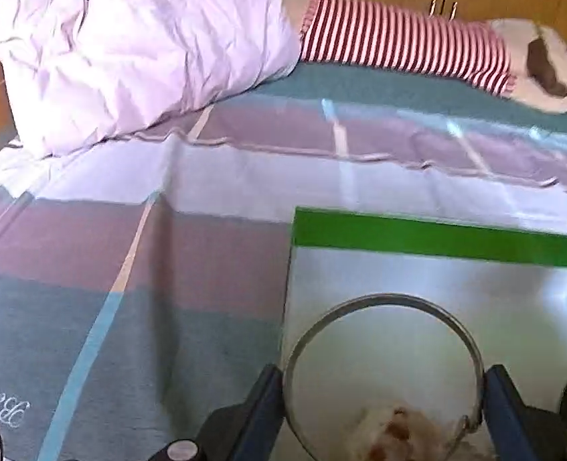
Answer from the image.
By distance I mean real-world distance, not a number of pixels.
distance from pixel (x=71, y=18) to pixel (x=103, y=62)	10.6 centimetres
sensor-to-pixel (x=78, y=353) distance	26.4 centimetres
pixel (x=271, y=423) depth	10.1 centimetres
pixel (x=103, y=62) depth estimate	51.1 centimetres
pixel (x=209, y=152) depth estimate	50.6 centimetres
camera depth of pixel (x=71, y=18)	49.8 centimetres
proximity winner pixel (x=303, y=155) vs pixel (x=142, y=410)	pixel (x=142, y=410)
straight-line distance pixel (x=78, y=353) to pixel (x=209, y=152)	30.7 centimetres
